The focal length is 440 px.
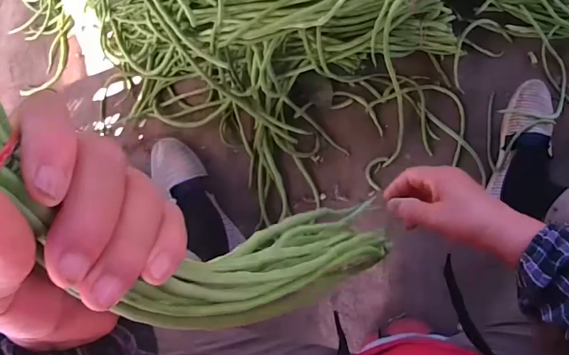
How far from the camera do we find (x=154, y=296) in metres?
0.16

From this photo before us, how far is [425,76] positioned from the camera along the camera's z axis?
2.026 ft

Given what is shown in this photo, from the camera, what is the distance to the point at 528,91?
0.56m

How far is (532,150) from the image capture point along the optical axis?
22.11 inches

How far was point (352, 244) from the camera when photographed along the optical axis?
304 millimetres

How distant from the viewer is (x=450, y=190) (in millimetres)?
372

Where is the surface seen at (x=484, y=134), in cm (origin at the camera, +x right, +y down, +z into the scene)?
(30.4, -6.1, 61.9)

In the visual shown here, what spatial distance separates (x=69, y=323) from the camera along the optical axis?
6.32 inches

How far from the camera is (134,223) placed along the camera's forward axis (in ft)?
0.46

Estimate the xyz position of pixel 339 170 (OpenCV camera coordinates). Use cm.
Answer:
(8.4, -1.0, 66.9)

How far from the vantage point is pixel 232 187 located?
0.70 m
